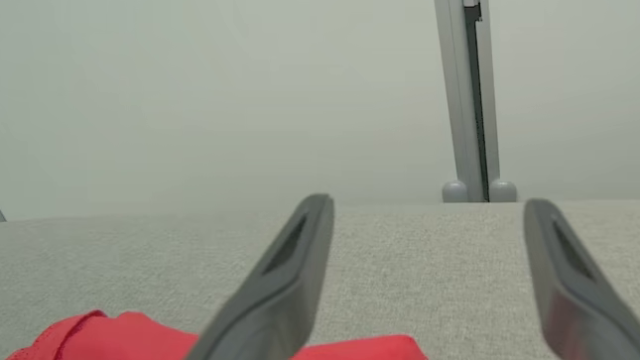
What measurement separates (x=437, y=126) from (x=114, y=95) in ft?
1.730

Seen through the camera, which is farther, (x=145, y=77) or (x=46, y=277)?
(x=145, y=77)

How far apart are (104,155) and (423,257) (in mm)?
754

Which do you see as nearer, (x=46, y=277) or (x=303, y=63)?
(x=46, y=277)

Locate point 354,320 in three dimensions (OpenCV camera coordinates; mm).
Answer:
(20, 83, 288)

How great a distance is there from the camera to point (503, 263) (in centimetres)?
30.4

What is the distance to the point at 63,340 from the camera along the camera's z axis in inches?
10.64

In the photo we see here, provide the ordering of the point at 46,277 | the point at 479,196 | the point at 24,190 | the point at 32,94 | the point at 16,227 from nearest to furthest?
1. the point at 46,277
2. the point at 16,227
3. the point at 479,196
4. the point at 32,94
5. the point at 24,190

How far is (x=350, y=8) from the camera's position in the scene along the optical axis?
63.3 cm

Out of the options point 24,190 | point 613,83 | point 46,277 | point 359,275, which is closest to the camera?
point 359,275

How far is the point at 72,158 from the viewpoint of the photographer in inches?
38.36

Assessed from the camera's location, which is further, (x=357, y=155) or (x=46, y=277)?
(x=357, y=155)

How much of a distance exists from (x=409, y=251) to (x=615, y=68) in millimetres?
394

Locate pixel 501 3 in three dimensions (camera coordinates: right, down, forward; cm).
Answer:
(21.6, -21.6, 55.3)

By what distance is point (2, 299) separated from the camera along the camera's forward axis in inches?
16.99

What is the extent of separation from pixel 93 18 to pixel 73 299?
21.49 inches

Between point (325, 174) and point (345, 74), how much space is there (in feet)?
0.545

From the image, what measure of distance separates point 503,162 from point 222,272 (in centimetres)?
42.9

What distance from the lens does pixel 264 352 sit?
0.074 metres

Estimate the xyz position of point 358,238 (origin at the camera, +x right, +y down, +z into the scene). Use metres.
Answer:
(0.030, 0.046, 0.383)

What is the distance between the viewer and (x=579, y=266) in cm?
7.9

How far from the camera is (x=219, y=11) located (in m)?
0.713

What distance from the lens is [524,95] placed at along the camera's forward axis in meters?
0.591
